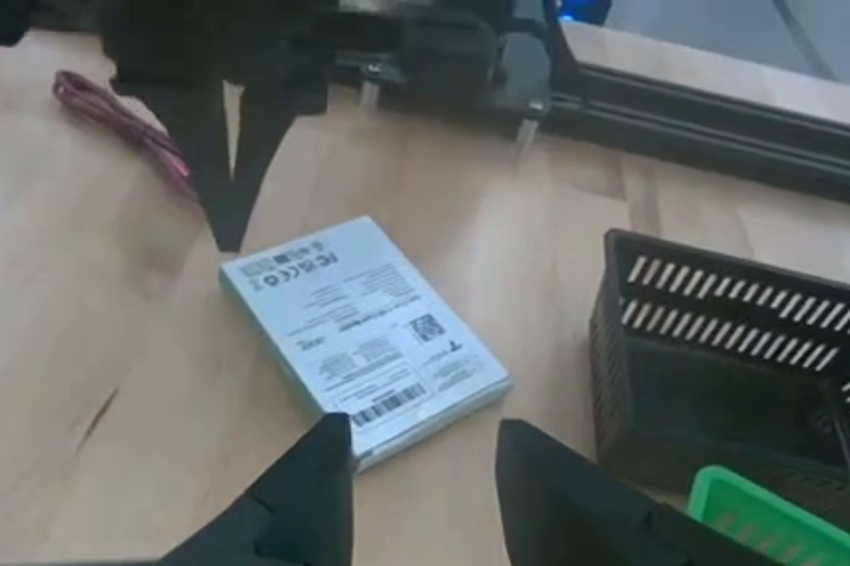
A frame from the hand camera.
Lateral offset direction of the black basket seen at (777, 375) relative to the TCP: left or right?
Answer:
right
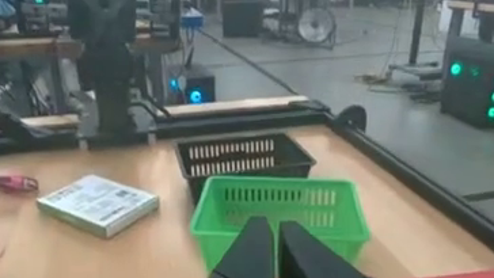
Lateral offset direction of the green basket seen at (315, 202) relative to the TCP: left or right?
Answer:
right
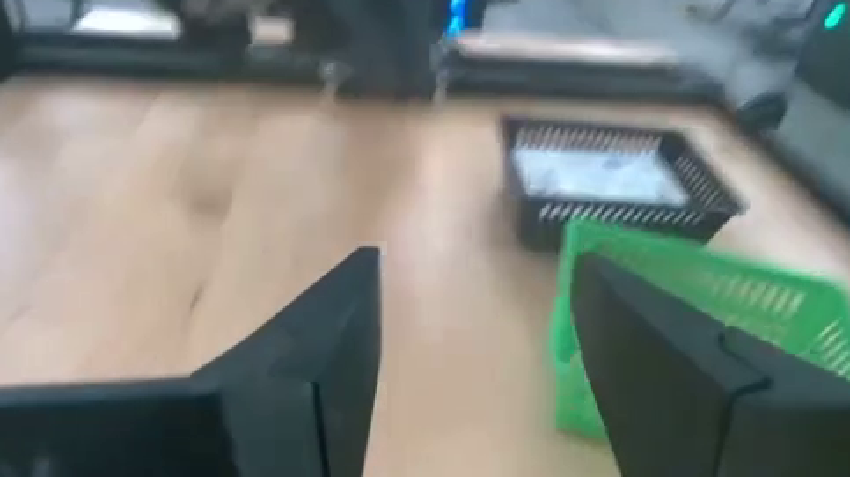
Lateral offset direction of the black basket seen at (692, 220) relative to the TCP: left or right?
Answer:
right
